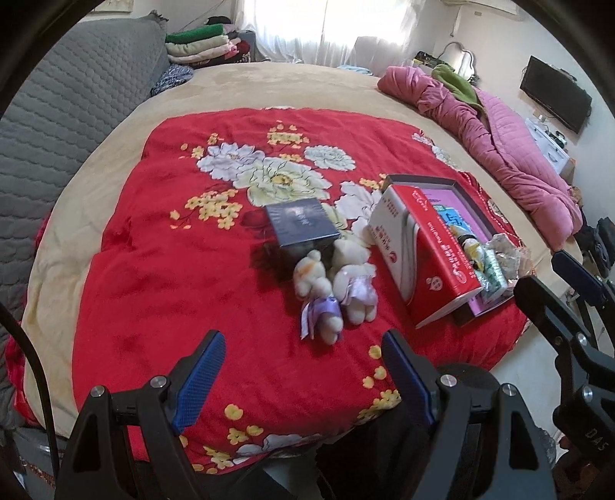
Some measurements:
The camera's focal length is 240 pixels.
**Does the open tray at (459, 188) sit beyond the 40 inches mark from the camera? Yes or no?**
no

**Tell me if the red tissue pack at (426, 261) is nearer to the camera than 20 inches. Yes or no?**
yes

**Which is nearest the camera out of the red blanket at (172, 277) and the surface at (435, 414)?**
surface at (435, 414)

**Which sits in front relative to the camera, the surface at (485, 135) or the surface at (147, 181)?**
surface at (147, 181)

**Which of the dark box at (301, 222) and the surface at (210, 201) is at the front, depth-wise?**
dark box at (301, 222)

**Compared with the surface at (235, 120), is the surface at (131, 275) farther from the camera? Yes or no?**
no

